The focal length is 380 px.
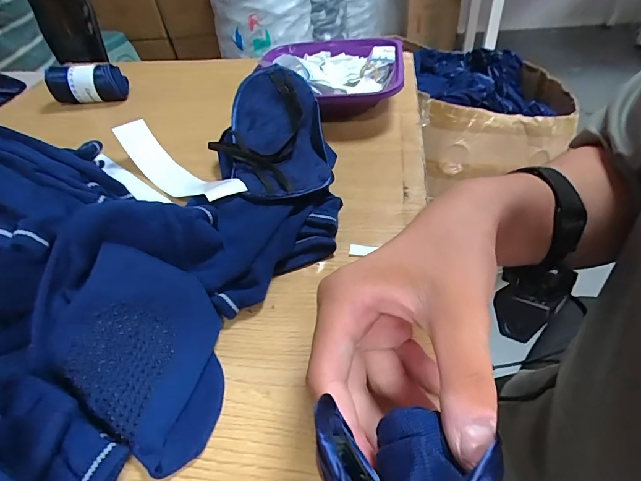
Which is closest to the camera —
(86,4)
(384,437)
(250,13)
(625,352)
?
(384,437)

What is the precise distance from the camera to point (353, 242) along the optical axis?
0.31 meters

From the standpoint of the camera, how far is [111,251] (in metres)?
0.24

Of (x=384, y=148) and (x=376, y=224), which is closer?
(x=376, y=224)

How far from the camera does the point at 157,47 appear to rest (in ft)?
6.02

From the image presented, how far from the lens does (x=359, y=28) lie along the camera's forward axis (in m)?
2.06

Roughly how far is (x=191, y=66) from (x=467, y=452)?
648mm

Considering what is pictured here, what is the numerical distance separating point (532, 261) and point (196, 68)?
0.56 meters

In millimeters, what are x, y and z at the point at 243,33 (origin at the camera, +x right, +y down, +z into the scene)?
(-281, -756, 1396)

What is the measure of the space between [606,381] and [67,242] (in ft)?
1.11

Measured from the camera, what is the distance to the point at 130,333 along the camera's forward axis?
232mm

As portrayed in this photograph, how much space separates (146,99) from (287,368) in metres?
0.46

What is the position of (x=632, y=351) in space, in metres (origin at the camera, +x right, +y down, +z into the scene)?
(0.177, 0.063, 0.219)

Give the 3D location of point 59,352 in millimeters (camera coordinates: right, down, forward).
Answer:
(-148, 64, 218)

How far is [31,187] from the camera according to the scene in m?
0.23

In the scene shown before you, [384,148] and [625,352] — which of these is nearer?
[625,352]

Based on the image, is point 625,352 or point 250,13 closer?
point 625,352

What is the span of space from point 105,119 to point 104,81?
58 millimetres

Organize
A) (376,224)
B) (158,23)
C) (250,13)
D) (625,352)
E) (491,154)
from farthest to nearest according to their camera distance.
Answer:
(158,23)
(250,13)
(491,154)
(376,224)
(625,352)

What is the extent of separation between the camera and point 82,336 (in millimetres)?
224

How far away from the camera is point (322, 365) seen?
16.7 cm

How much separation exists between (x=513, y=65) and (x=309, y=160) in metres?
1.25

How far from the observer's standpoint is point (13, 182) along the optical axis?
0.752 feet
